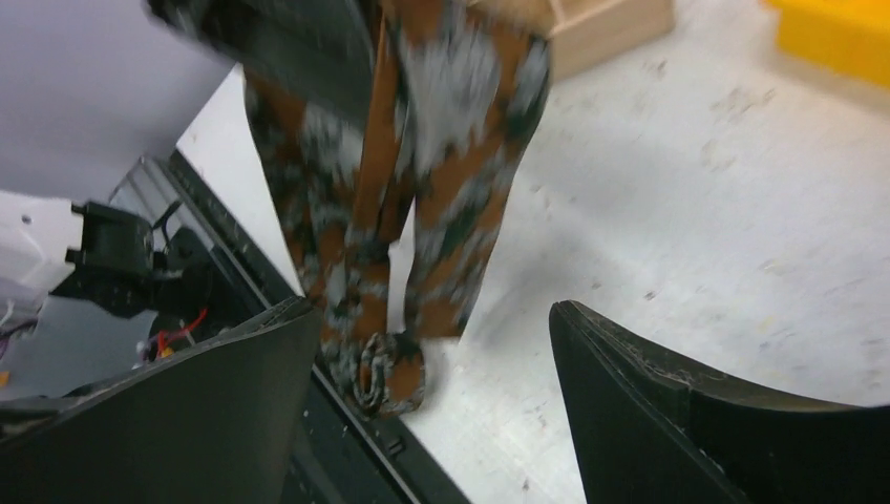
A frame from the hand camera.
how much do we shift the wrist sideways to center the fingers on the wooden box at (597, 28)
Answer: Maybe 12.6 centimeters to the right.
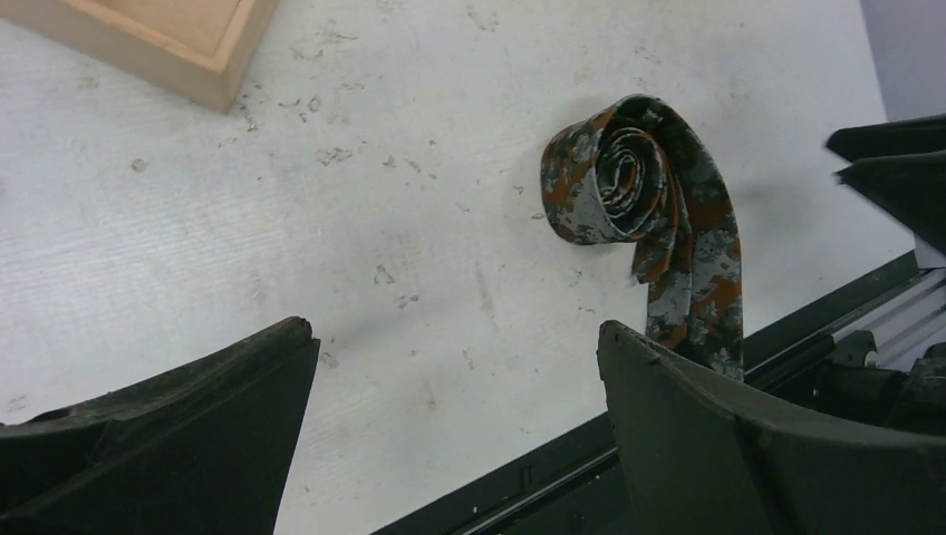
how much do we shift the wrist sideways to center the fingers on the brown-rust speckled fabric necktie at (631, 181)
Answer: Maybe 11.8 centimeters to the right.
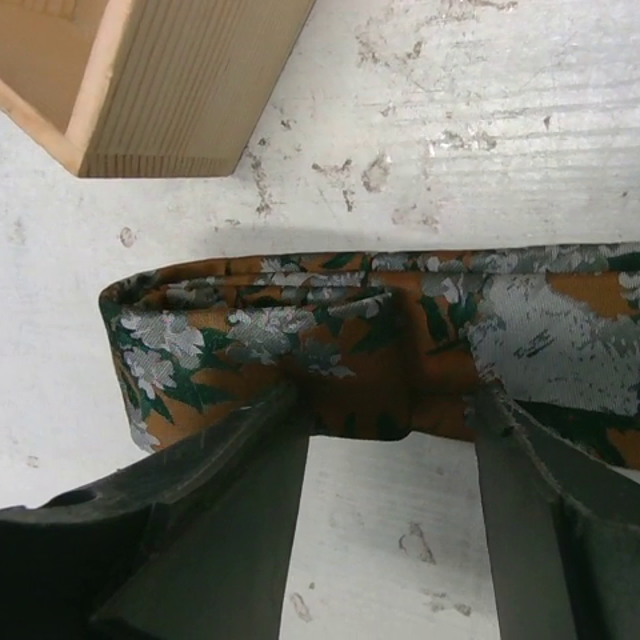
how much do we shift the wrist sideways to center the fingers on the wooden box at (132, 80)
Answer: Maybe 5.5 centimeters to the left.
